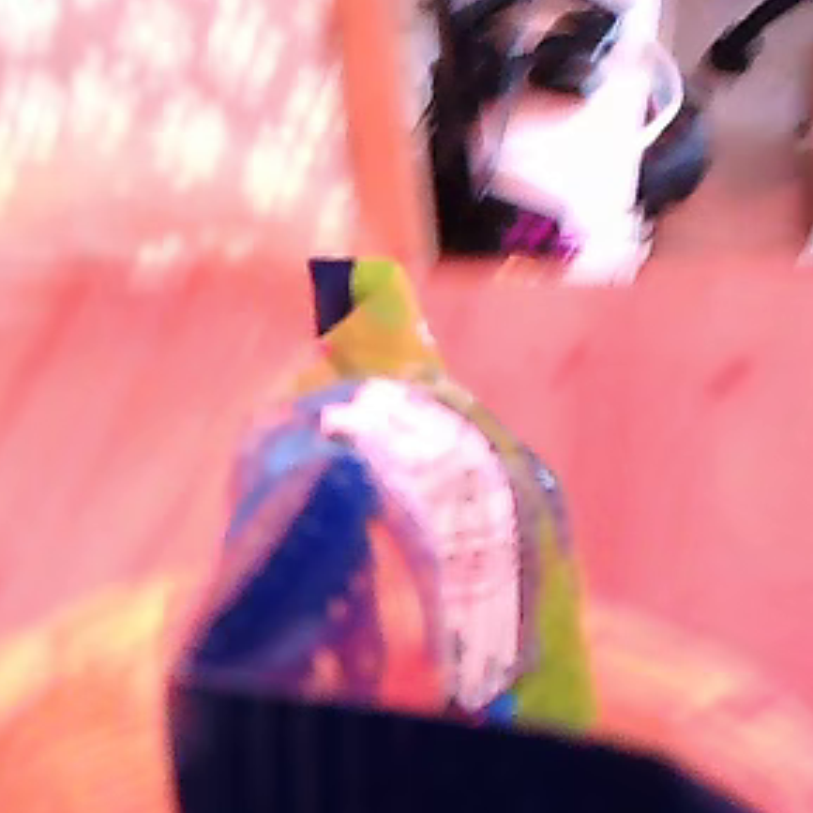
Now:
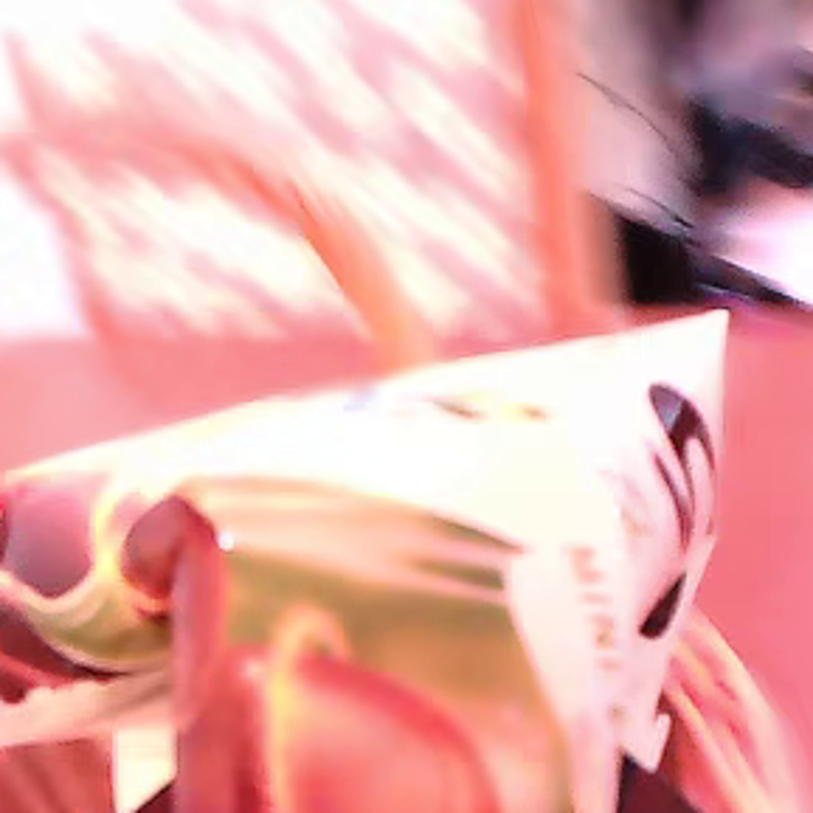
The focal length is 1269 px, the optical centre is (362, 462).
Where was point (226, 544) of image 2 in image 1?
moved
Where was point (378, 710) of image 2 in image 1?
out of view
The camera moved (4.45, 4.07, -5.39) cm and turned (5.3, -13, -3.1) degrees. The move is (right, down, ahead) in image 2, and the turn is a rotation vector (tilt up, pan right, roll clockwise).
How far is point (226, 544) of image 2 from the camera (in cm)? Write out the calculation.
Same point in image 1: it moved, so can't triangulate
Depth ≈ 9.4 cm
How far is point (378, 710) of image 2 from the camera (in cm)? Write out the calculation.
Same point in image 1: out of view, so can't triangulate
Depth ≈ 8.6 cm
